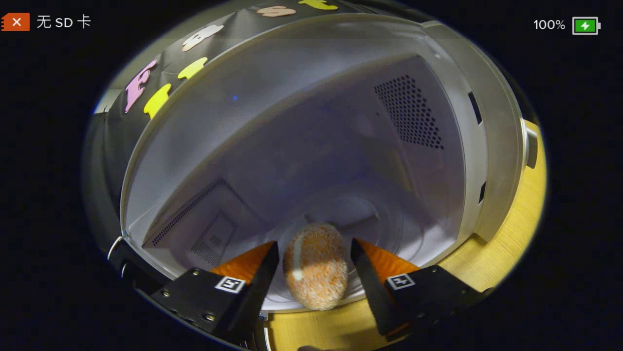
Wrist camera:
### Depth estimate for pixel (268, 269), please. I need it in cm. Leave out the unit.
10.9

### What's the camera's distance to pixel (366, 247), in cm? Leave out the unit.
12.2

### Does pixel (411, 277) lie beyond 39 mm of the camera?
Yes

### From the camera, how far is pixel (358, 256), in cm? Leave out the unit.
12.2

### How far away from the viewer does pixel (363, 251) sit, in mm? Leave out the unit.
117

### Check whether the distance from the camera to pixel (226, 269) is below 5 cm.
No

